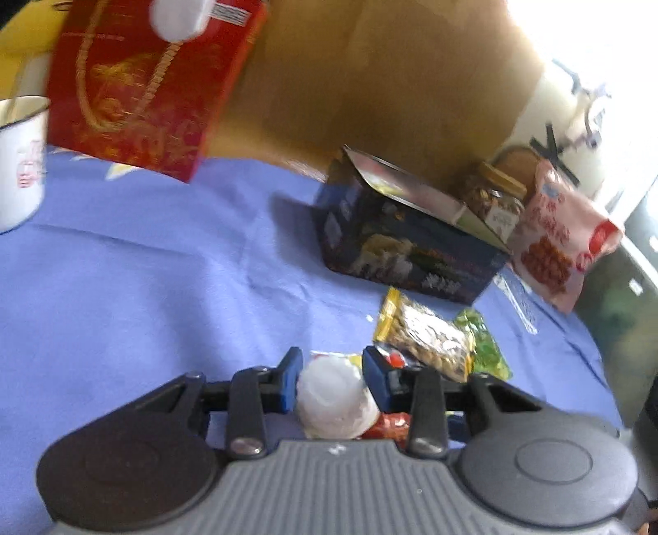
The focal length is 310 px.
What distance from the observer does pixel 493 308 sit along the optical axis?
1.212 ft

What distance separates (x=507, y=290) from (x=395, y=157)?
27.3cm

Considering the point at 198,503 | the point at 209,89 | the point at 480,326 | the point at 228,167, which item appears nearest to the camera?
the point at 198,503

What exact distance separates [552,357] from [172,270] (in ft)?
1.538

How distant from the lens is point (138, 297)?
0.154 meters

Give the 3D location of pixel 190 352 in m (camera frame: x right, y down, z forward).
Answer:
(-0.079, 0.037, 0.149)

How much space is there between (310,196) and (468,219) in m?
0.215

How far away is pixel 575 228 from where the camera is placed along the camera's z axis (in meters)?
0.440

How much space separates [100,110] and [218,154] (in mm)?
175

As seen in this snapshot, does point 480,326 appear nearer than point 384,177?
Yes

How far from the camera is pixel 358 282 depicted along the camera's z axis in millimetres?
276

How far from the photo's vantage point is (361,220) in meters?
0.244

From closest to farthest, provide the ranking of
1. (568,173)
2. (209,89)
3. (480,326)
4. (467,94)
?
(209,89)
(480,326)
(467,94)
(568,173)

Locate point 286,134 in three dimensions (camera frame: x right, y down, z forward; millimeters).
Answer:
(-70, -202, 378)

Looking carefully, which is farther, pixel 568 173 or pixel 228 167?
pixel 568 173

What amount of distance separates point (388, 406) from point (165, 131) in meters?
0.293

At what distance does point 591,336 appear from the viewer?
0.507m

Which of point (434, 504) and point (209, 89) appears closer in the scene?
point (434, 504)

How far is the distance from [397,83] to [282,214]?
249 mm

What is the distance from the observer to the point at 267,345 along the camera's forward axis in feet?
0.588

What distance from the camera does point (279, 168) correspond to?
0.375 meters

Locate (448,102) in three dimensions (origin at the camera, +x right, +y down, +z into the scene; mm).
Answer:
(163, -264, 370)

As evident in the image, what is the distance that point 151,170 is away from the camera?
9.70 inches
